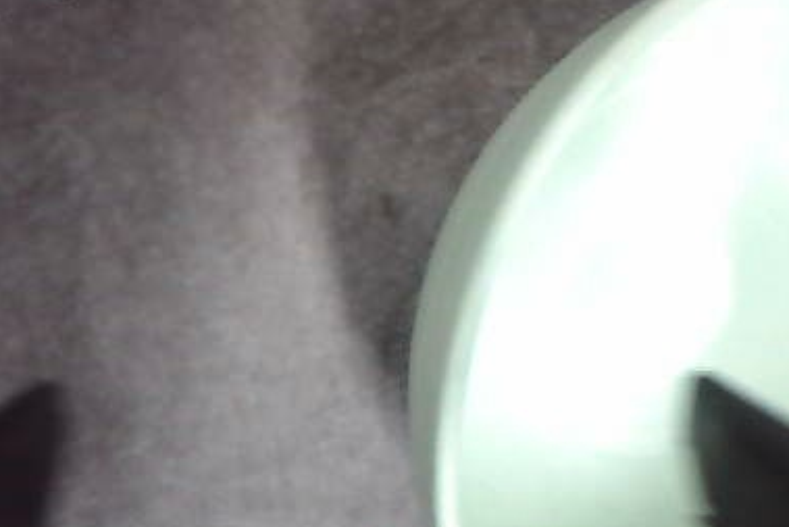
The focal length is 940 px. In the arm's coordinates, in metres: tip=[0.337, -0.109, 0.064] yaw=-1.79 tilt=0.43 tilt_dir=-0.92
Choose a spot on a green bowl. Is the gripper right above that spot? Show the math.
Green bowl: pixel (762, 186)
Where the gripper would land: (385, 403)
Gap right in the picture ~ 0.084 m
Gap up in the picture ~ 0.025 m
Picture right, in the arm's axes = (cos(yaw), sin(yaw)) = (cos(-1.79), sin(-1.79)) = (-0.217, -0.976)
Picture up, in the arm's axes = (-sin(yaw), cos(yaw)) = (0.976, -0.217)
Move = gap right * picture right + gap up * picture up = 0.084 * (-0.217, -0.976) + 0.025 * (0.976, -0.217) = (0.006, -0.087) m
Goal = tip + move = (0.337, -0.109) + (0.006, -0.087) = (0.343, -0.196) m
Distance to move = sqrt(0.006**2 + (-0.087)**2) = 0.087 m
Lined up (within 0.02 m)? 0.087 >= 0.02, so no
